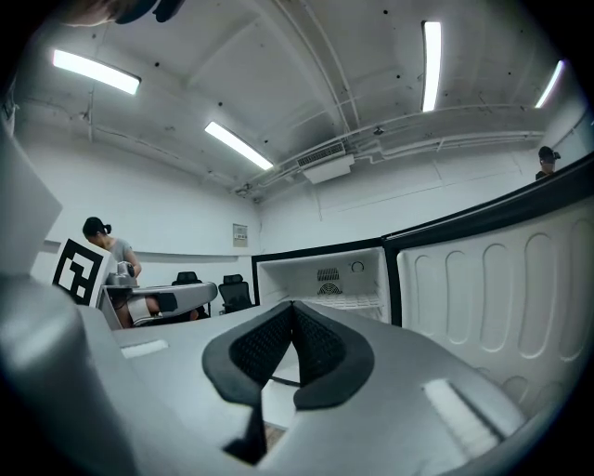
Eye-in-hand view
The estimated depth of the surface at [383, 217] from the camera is 250 cm.
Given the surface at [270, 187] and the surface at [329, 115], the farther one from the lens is the surface at [270, 187].
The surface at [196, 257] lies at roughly 246 cm from the camera.
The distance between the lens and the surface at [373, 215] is 260 cm.
